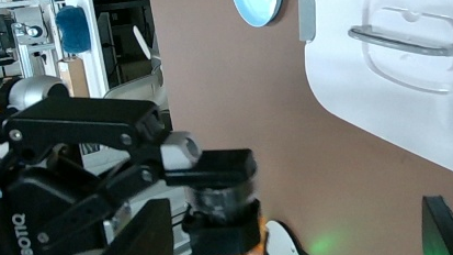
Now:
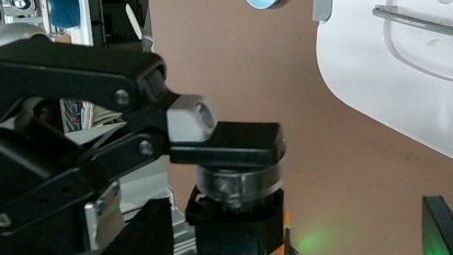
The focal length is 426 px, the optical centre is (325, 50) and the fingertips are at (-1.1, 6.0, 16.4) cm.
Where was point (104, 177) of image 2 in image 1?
[117, 200]
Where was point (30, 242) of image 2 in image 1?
[64, 253]
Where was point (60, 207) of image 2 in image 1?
[85, 225]
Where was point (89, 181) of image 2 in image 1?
[105, 204]
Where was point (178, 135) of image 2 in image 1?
[170, 165]
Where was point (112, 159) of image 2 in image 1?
[122, 186]
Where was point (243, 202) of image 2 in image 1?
[225, 213]
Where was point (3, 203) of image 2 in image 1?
[42, 225]
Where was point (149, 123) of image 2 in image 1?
[148, 157]
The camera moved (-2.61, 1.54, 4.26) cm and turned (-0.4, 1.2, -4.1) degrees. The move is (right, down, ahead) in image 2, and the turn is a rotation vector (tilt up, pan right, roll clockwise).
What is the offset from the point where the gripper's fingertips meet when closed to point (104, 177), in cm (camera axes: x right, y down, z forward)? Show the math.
In image 1: (117, 200)
Lens distortion: small
Without the rotation = (117, 200) rotated by (0.4, -1.2, 4.1) degrees = (96, 183)
Disparity in x = 96 - 104 = -8 px, too small to triangulate
Estimated depth: about 15.0 cm
Right of the camera = (x - centre x) * depth / focal length = (104 - 325) * 15.0 / 426 = -7.8 cm
Down from the camera = (y - centre y) * depth / focal length = (177 - 50) * 15.0 / 426 = 4.5 cm
From the fingertips = (right, down, depth) - fingertips = (-7.8, 4.5, 15.0) - (-1.1, 6.0, 16.4) = (-6.7, -1.5, -1.4) cm
Between the fingers? no
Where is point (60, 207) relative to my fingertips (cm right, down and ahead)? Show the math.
In image 1: (85, 225)
Lens distortion: small
Without the rotation = (85, 225) rotated by (0.4, -1.2, 4.1) degrees = (62, 206)
Disparity in x = 62 - 60 = 2 px, too small to triangulate
Estimated depth: about 14.9 cm
Right of the camera: about -9.4 cm
Down from the camera: about 5.6 cm
From the fingertips = (right, down, depth) - fingertips = (-9.4, 5.6, 14.9) - (-1.1, 6.0, 16.4) = (-8.3, -0.4, -1.5) cm
Between the fingers? no
